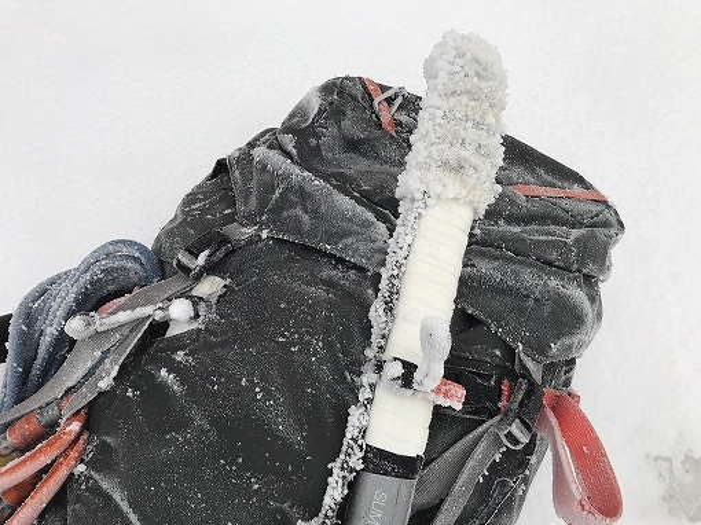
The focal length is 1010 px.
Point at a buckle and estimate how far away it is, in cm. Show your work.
Position in the image: (210, 249)
Endpoints: (177, 270), (256, 228)
Apparent span = sqrt((256 - 177)^2 + (270 - 228)^2) = 89 px
Physical span: about 5.5 cm
Depth = focal length * physical span / apparent span = 1010 * 5.5 / 89 = 62.4 cm
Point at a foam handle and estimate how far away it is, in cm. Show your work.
Position in the image: (413, 307)
Endpoints: (391, 450), (448, 199)
Apparent span = sqrt((448 - 391)^2 + (450 - 199)^2) = 257 px
Physical span: about 14.5 cm
Depth = focal length * physical span / apparent span = 1010 * 14.5 / 257 = 57.0 cm
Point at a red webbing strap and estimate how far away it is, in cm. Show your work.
Position in the image: (558, 193)
Endpoints: (509, 186), (608, 199)
Apparent span = sqrt((608 - 509)^2 + (199 - 186)^2) = 100 px
Physical span: about 6.5 cm
Depth = focal length * physical span / apparent span = 1010 * 6.5 / 100 = 65.7 cm
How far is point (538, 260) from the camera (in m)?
0.61
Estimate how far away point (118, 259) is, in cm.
67.8
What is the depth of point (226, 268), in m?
0.63
